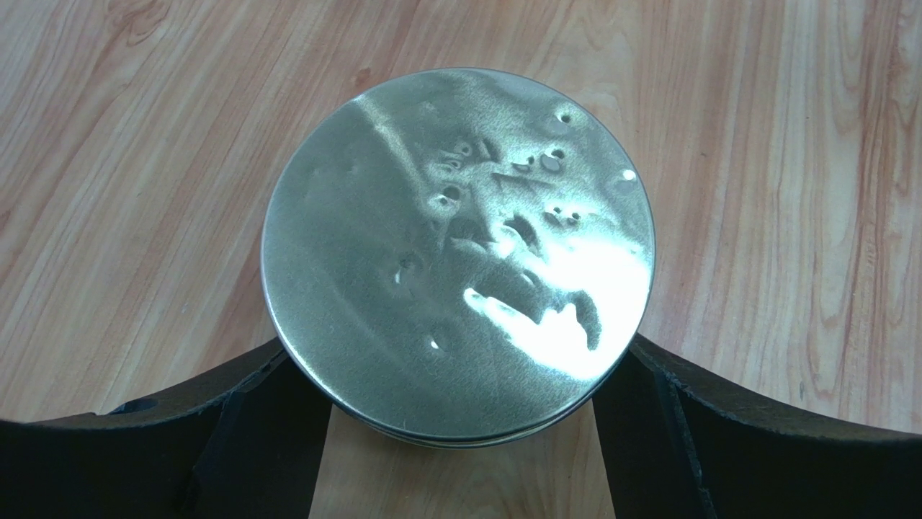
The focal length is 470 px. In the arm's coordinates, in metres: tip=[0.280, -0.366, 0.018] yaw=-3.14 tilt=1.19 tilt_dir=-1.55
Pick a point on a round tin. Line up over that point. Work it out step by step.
Round tin: at (457, 254)
Spot straight below the gripper: (465, 323)
Error right in the image ≈ 0.002 m
Error up in the image ≈ 0.001 m
Image right, in the arm's axes = (cos(yaw), sin(yaw)) = (cos(-3.14), sin(-3.14)) = (-1.000, -0.002)
Image up, in the arm's axes = (-sin(yaw), cos(yaw)) = (0.002, -1.000)
Move = error right × image right + error up × image up = 0.002 × (-1.000, -0.002) + 0.001 × (0.002, -1.000) = (-0.002, -0.001) m
New position = tip + move = (0.280, -0.366) + (-0.002, -0.001) = (0.278, -0.367) m
Length of the move = √((-0.002)² + (-0.001)²) = 0.002 m
Lined up before moving (within 0.02 m)? 0.002 < 0.02, so yes
